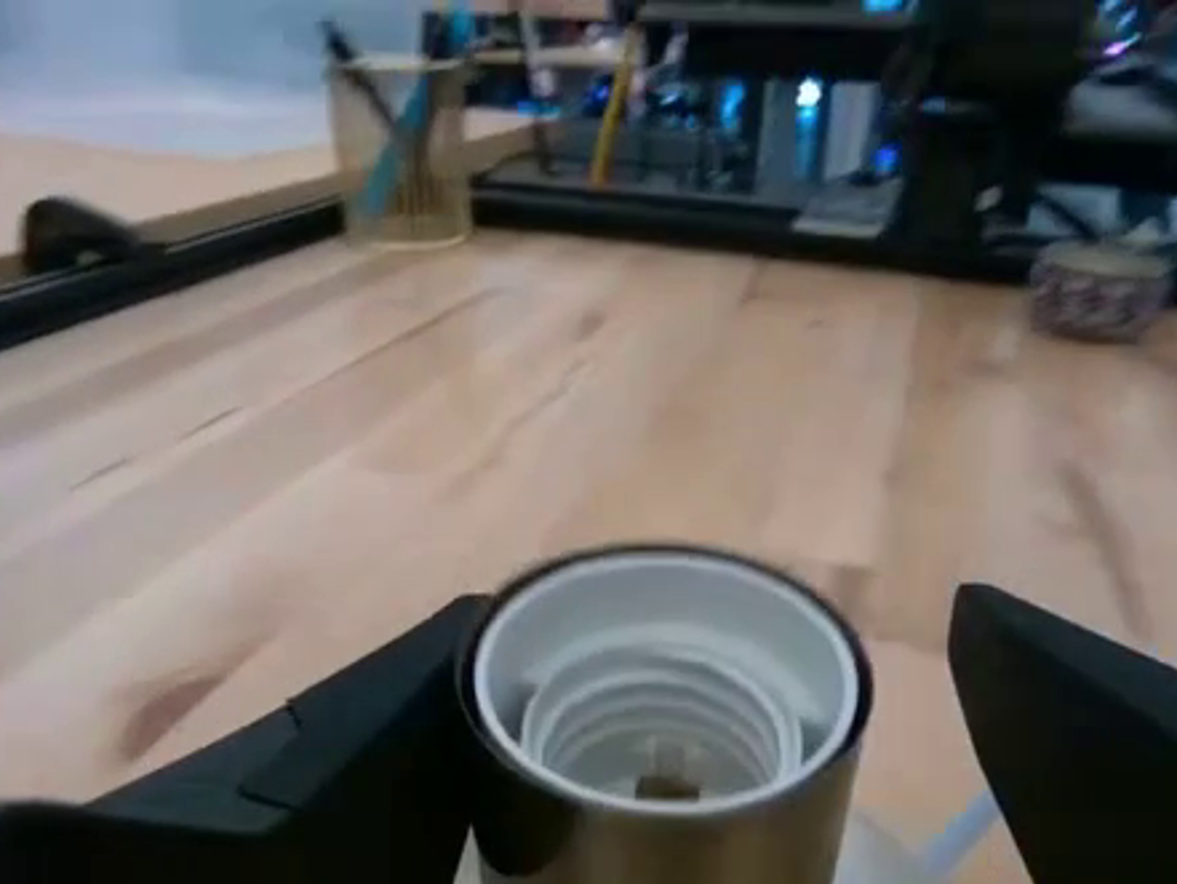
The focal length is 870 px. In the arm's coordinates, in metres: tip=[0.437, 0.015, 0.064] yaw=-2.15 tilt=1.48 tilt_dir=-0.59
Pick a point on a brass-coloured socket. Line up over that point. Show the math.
Brass-coloured socket: pixel (660, 735)
Spot straight below the gripper: (733, 639)
Error right in the image ≈ -0.010 m
Error up in the image ≈ -0.015 m
Image right, in the arm's axes = (cos(yaw), sin(yaw)) = (cos(-2.15), sin(-2.15)) = (-0.547, -0.837)
Image up, in the arm's axes = (-sin(yaw), cos(yaw)) = (0.837, -0.547)
Move = error right * image right + error up * image up = -0.010 * (-0.547, -0.837) + (-0.015) * (0.837, -0.547) = (-0.007, 0.017) m
Goal = tip + move = (0.437, 0.015) + (-0.007, 0.017) = (0.430, 0.032) m
Distance to move = sqrt((-0.007)^2 + 0.017^2) = 0.018 m
Lined up before the move (within 0.02 m)? 0.018 < 0.02, so yes
